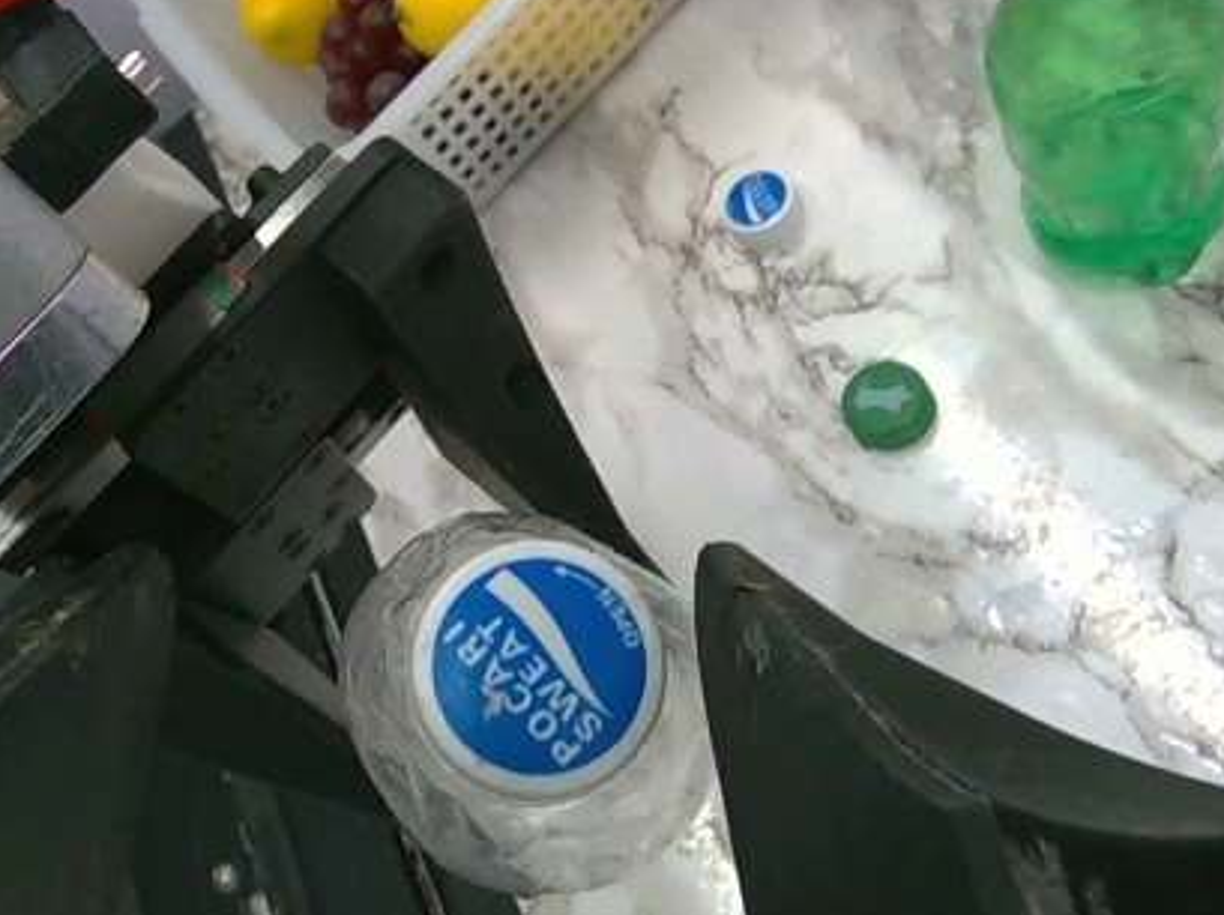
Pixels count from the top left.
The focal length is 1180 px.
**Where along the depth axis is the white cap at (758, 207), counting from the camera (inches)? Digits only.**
17.9

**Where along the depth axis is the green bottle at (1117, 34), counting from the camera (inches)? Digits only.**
11.3

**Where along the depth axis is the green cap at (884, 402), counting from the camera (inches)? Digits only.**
15.8

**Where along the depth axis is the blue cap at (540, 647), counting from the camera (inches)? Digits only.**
5.2

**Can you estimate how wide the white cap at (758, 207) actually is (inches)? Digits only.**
1.3

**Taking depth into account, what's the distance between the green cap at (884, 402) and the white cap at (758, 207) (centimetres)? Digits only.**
9.8

